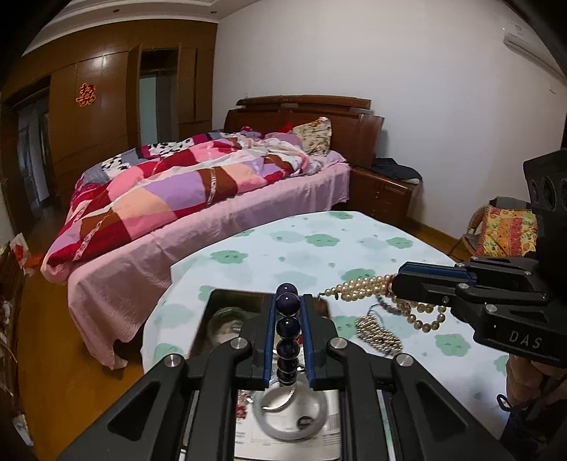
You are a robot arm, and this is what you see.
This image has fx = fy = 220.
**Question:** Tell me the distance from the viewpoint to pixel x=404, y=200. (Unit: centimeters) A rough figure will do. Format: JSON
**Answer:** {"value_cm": 141}

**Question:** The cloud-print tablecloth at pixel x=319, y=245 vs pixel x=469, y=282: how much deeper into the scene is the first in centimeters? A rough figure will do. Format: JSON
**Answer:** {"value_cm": 34}

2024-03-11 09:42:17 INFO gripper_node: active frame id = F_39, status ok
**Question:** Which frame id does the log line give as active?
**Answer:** The active frame id is F_39.

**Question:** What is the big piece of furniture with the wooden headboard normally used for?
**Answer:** Sleeping or resting.

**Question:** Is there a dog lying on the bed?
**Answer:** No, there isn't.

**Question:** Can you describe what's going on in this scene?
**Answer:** A black gripper is holding a string of dark round beads over a box of jewellery on a table with a pale, green-patterned cover. Strands of pearl-like beads and a chain are also near the box. Behind the table is a bedroom with a wooden bed, a colourful duvet and dark wooden wardrobes.

